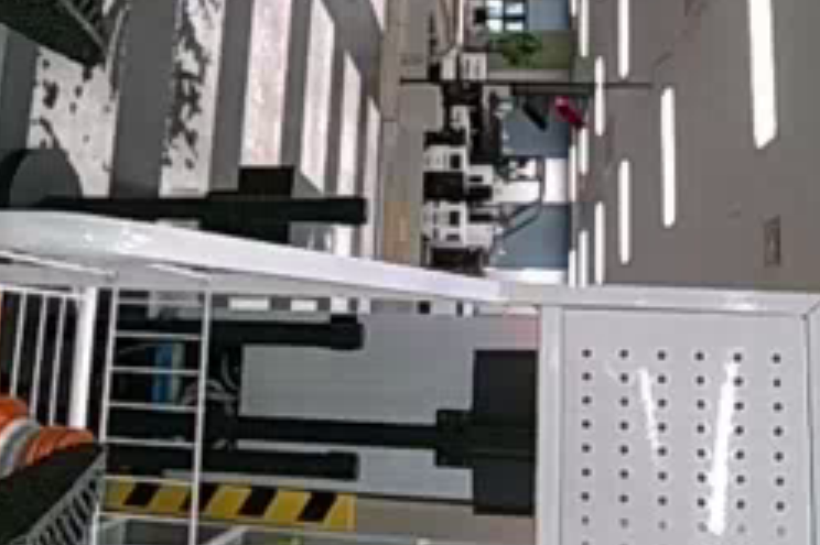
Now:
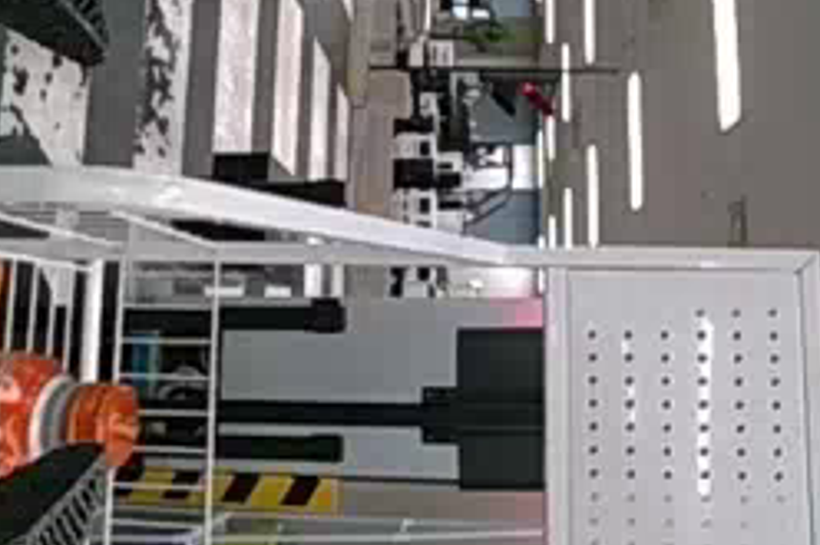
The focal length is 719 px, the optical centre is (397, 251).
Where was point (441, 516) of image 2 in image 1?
[455, 538]
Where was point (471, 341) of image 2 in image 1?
[489, 364]
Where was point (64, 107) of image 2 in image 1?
[93, 120]
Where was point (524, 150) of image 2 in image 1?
[556, 163]
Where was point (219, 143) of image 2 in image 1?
[247, 156]
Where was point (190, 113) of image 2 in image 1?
[218, 127]
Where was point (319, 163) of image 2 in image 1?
[347, 176]
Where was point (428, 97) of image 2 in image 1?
[459, 110]
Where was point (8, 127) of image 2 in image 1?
[37, 140]
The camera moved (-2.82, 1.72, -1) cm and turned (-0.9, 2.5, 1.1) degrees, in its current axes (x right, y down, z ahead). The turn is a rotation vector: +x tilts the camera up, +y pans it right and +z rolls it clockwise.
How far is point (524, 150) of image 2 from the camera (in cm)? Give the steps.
In image 1: (556, 163)
Lens distortion: small
Without the rotation = (556, 163) rotated by (0.9, -2.5, -1.1) degrees = (522, 150)
Parallax in x = 522 - 524 = -2 px, too small to triangulate
Depth by eye ≈ 866.8 cm
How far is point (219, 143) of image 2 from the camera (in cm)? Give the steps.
In image 1: (247, 156)
Lens distortion: small
Without the rotation = (247, 156) rotated by (0.9, -2.5, -1.1) degrees = (212, 147)
Parallax in x = 212 - 219 = -7 px, too small to triangulate
Depth by eye ≈ 337.0 cm
